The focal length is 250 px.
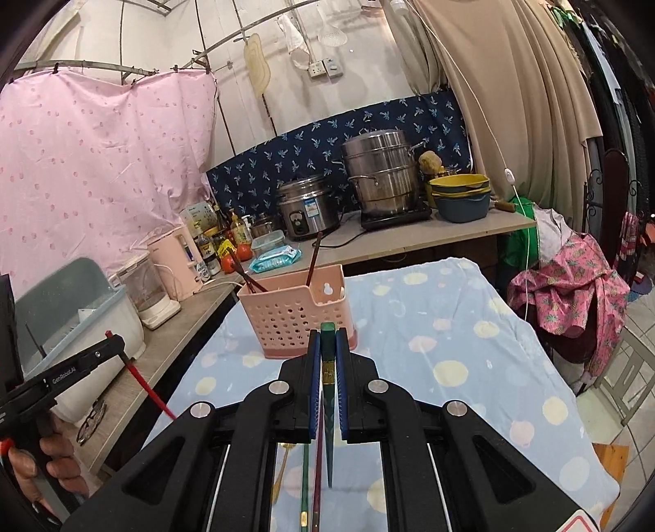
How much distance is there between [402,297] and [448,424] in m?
0.52

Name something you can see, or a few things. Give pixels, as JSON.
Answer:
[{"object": "green chopstick", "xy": [328, 430]}]

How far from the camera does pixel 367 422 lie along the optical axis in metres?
0.06

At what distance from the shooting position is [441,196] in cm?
80.0

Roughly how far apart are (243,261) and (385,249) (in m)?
0.66

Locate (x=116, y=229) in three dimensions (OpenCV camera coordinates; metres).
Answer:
(-0.816, -0.175, 0.703)

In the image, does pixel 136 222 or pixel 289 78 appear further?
pixel 289 78

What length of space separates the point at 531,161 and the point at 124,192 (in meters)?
1.87

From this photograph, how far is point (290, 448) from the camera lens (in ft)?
0.94

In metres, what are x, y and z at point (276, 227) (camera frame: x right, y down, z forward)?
(-0.274, -0.248, 1.280)

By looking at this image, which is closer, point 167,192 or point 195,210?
point 167,192

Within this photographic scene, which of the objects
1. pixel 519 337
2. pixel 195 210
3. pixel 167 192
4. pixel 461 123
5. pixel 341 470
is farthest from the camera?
pixel 195 210

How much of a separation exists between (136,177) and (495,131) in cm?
163.7

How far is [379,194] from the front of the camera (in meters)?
0.91

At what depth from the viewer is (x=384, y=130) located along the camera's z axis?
0.82 m

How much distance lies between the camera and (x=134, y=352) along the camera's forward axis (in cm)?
50.0

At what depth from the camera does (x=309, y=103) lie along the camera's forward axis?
1.17 m

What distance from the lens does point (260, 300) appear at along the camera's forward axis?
1.379 feet
